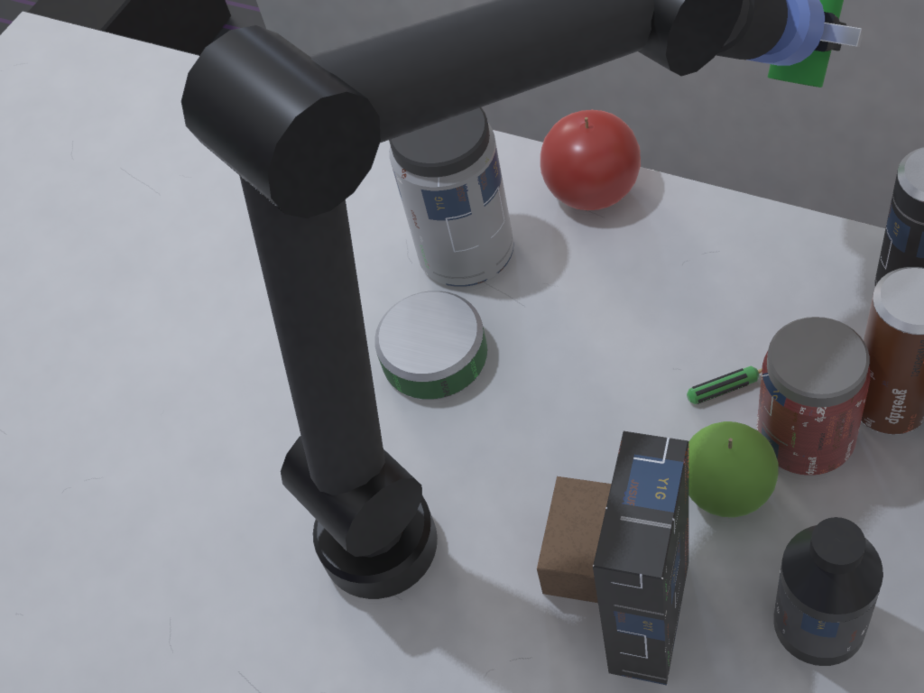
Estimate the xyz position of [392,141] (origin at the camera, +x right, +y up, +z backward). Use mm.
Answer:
(-52, 152, -909)

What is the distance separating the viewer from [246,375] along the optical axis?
0.992m

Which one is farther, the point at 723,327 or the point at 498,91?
the point at 723,327

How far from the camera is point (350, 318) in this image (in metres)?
0.663

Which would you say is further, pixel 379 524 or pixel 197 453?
pixel 197 453

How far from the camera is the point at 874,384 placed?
836 mm

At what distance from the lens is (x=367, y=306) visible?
1.014 meters

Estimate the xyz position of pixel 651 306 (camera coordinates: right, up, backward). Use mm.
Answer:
(150, 32, -971)

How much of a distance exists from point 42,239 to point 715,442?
0.640 meters

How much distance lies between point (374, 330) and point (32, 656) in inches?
13.91

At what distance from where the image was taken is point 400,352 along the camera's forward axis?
0.939 m

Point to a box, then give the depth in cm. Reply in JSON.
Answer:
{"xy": [572, 539], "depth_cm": 82.1}

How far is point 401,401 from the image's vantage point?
3.136 ft

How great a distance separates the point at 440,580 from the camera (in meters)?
0.866

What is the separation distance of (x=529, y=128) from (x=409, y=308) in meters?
0.748

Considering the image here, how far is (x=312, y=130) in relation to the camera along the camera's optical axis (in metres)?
0.545

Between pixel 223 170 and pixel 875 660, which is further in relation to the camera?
pixel 223 170

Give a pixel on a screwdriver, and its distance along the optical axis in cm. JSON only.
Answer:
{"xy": [723, 384], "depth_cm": 90.6}

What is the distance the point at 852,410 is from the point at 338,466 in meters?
0.335
